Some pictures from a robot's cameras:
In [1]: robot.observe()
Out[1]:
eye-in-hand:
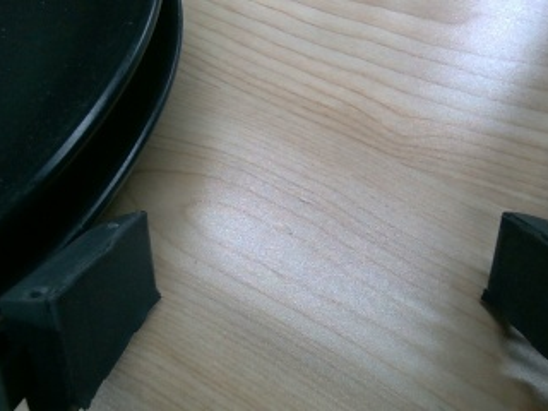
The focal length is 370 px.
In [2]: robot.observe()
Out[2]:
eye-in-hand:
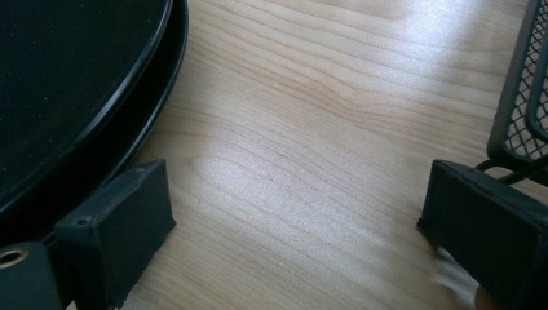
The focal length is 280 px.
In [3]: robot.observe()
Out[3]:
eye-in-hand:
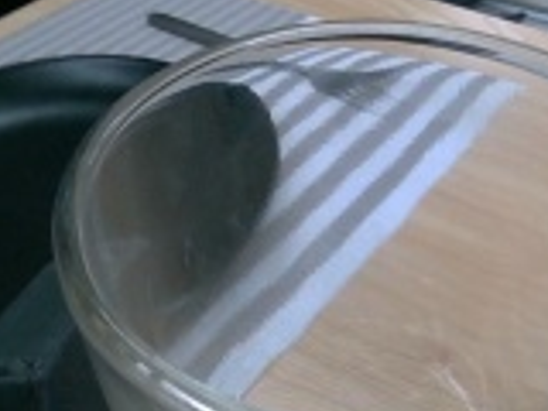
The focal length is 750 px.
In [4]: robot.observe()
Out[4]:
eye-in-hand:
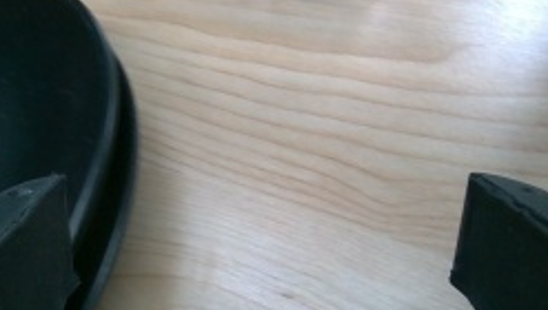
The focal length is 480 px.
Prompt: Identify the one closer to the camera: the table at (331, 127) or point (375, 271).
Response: point (375, 271)

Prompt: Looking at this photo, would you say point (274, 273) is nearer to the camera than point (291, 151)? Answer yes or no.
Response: yes

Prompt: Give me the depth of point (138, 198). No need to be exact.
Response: 152 millimetres

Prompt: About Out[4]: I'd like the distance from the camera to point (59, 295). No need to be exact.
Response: 78 millimetres

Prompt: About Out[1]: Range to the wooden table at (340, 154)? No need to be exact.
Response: 117 millimetres

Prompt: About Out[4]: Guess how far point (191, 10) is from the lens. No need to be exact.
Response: 211 millimetres

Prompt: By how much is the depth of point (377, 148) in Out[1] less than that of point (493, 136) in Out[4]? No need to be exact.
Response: 36 millimetres

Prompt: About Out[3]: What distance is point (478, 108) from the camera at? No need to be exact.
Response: 98 millimetres

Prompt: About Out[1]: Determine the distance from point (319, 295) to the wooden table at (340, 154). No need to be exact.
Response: 45 millimetres

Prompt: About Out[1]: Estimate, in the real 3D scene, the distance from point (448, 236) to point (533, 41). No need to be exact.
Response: 94 millimetres

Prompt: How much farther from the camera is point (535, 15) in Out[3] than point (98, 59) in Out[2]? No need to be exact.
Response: 1672 millimetres

